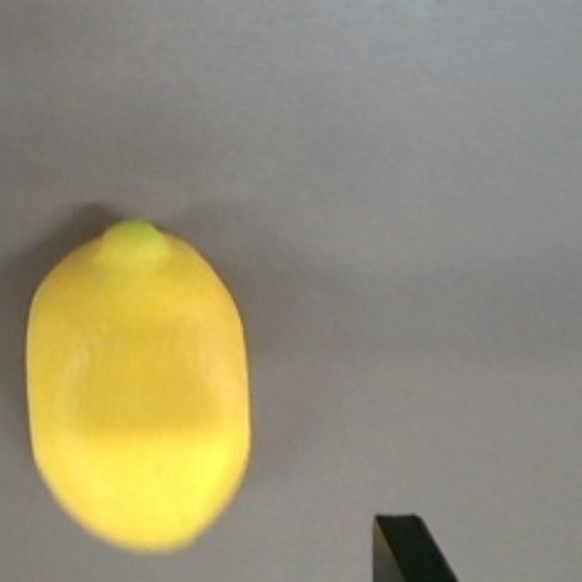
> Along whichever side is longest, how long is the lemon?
Around 8.5 cm
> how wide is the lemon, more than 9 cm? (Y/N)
N
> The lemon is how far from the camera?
Around 23.1 cm
